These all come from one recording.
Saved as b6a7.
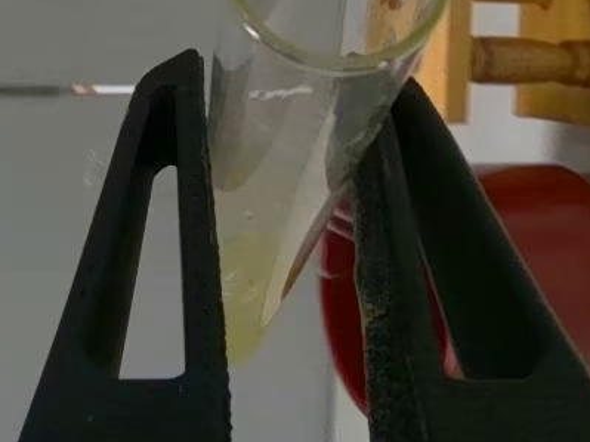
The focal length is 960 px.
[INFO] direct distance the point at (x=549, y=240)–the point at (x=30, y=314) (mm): 268
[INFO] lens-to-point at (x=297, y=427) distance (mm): 537
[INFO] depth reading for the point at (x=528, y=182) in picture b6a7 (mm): 307
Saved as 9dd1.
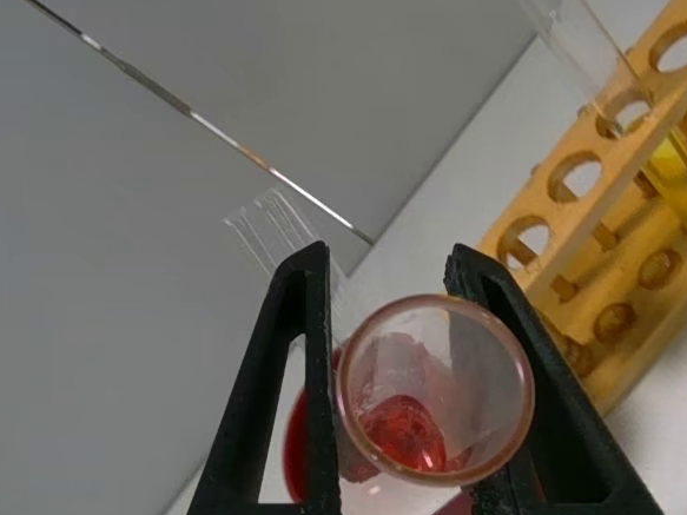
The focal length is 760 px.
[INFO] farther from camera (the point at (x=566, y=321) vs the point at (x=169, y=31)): point at (x=169, y=31)
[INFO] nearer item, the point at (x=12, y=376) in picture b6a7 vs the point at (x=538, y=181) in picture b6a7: point at (x=538, y=181) in picture b6a7
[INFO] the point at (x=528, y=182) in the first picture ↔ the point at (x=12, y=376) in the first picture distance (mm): 277
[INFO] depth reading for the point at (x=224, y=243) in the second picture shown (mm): 470
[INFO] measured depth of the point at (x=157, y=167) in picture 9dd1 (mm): 435
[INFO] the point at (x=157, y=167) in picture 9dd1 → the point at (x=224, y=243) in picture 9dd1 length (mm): 64
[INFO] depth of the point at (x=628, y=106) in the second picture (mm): 291
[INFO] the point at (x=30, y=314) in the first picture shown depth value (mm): 461
